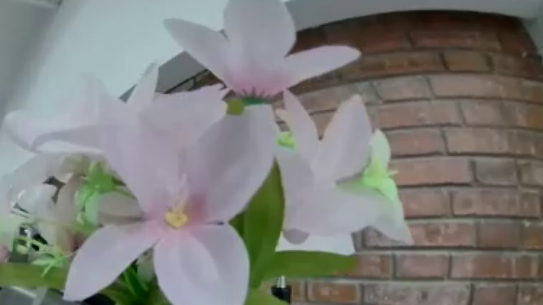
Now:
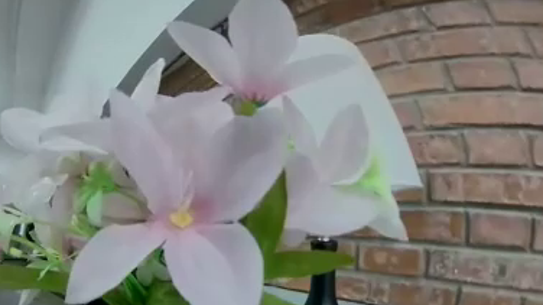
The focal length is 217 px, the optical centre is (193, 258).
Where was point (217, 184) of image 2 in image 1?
moved
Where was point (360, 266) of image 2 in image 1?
[309, 298]
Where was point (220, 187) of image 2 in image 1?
moved
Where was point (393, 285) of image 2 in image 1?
out of view
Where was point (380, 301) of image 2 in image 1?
out of view
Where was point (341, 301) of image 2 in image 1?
out of view
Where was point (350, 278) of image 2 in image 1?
out of view
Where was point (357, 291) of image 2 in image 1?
out of view
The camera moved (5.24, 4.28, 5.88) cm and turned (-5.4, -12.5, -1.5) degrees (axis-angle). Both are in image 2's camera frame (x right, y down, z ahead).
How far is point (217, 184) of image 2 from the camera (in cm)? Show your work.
Same point in image 1: it moved, so can't triangulate
Estimated depth ~ 5.7 cm
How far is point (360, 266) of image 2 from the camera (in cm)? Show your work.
Same point in image 1: (309, 298)
Lens distortion: too large to triangulate
Estimated depth ~ 33.2 cm
